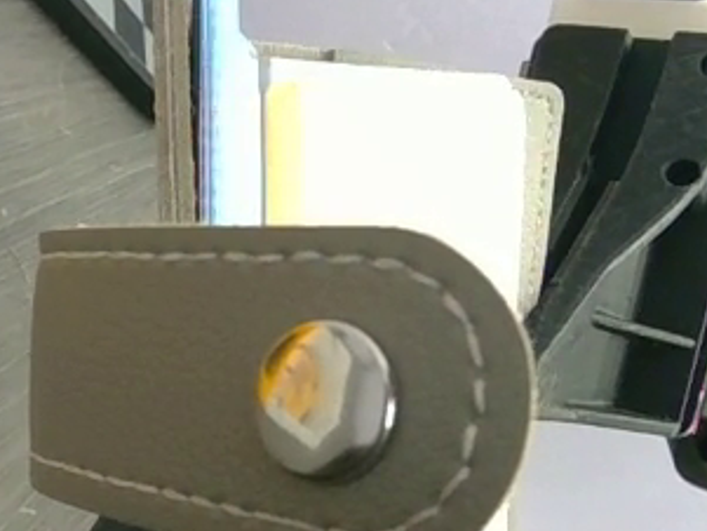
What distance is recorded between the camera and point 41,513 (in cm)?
39.5

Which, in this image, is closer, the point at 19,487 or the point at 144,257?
the point at 144,257

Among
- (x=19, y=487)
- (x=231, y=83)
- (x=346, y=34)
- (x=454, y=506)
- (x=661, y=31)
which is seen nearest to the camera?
(x=454, y=506)

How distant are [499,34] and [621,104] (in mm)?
528

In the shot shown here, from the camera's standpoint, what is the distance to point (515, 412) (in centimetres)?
6.8

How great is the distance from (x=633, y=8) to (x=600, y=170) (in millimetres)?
63

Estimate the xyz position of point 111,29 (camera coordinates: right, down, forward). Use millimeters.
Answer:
(-139, -134, 578)

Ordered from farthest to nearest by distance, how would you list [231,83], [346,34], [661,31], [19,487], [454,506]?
[346,34] → [19,487] → [661,31] → [231,83] → [454,506]

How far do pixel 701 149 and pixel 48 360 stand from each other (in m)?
0.20

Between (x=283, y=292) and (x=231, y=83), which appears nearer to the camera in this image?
(x=283, y=292)

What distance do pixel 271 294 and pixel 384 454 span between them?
0.047ft

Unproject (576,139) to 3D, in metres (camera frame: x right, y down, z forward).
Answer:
(0.054, -0.030, 0.264)

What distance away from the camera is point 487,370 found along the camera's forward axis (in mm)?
69

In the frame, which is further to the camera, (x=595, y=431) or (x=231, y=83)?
(x=595, y=431)

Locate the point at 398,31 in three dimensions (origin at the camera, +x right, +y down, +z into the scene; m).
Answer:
(0.030, -0.174, 0.794)

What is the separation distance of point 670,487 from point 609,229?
664 mm

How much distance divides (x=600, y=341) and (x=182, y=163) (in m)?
0.17

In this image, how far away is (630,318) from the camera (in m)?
0.27

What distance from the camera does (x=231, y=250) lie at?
0.252 ft

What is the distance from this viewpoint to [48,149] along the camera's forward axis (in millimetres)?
502

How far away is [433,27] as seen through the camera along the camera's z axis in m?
0.79

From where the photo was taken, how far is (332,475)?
0.233ft

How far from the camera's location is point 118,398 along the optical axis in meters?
0.08
